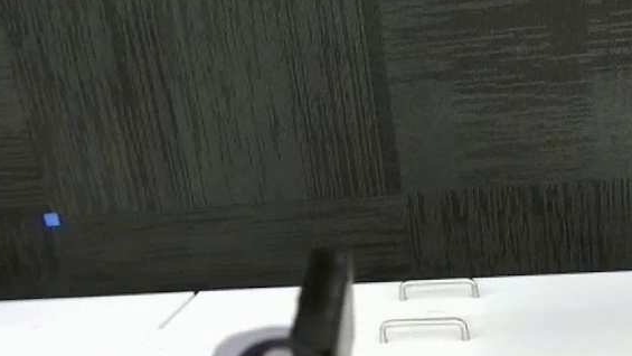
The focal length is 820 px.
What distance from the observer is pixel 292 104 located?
4.364ft

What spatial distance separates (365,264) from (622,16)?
56.7 cm

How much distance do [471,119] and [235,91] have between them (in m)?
0.381

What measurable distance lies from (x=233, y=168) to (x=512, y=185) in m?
0.461

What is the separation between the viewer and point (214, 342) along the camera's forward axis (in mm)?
1134

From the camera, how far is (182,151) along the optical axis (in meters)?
1.402

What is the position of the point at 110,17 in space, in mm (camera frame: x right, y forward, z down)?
(-323, 1372, -255)

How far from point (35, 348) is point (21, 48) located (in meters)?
0.511

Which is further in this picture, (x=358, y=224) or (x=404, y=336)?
(x=358, y=224)

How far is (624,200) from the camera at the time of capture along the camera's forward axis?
1222mm

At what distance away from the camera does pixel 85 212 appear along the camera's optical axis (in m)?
1.484

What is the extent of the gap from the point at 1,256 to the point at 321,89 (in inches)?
26.74

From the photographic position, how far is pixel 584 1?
117.0 centimetres

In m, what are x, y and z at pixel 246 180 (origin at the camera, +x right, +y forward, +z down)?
(-0.111, 1.386, 0.005)

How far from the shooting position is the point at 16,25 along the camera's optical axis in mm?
1420

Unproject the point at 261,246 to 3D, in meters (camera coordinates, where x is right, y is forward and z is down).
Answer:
(-0.090, 1.410, 0.117)

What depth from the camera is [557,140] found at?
123.0 cm

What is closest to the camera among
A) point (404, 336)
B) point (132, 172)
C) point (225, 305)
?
point (404, 336)

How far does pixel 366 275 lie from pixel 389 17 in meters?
0.427

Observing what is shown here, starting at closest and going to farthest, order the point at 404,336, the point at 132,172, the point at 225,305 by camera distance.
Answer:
the point at 404,336, the point at 225,305, the point at 132,172

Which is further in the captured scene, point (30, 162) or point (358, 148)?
point (30, 162)

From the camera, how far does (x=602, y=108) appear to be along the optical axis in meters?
1.200
